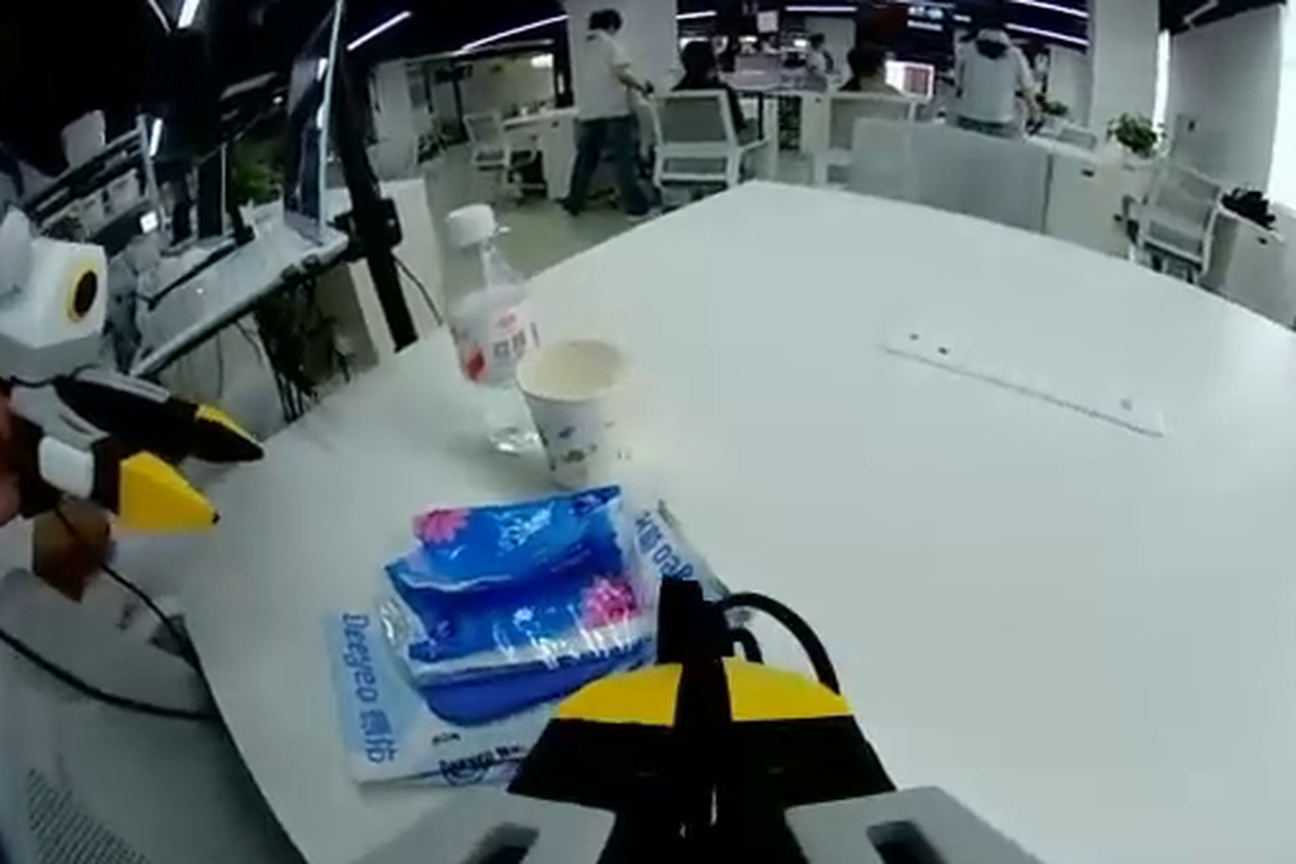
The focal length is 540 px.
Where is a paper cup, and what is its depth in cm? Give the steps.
Pixel: (573, 379)
Opposite edges: (538, 427), (630, 396)
Apparent size = sqrt((630 - 538)**2 + (427 - 396)**2) = 97 px
Real size ~ 5.8 cm
Distance from the camera = focal length * real size / apparent size = 540 * 5.8 / 97 = 32.3 cm
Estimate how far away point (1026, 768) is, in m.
0.18
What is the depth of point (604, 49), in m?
3.01
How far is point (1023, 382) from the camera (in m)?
0.43
